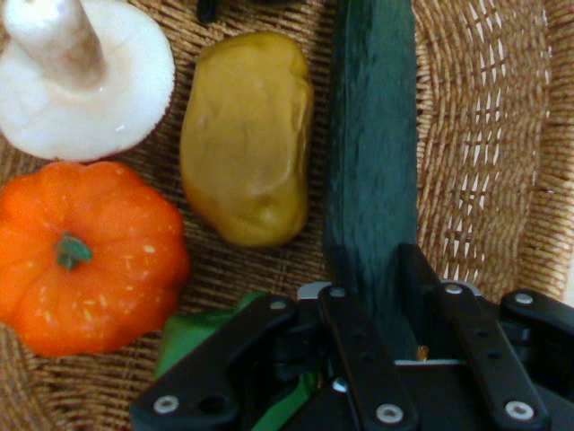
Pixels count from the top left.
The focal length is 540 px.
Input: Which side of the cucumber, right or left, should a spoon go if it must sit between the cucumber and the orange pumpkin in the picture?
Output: Left
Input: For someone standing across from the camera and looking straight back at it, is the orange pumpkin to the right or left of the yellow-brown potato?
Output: Right
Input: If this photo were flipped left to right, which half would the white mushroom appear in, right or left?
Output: Right
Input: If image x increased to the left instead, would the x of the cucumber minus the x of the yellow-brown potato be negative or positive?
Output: Negative
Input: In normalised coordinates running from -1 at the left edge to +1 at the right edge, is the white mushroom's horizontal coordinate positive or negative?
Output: Negative
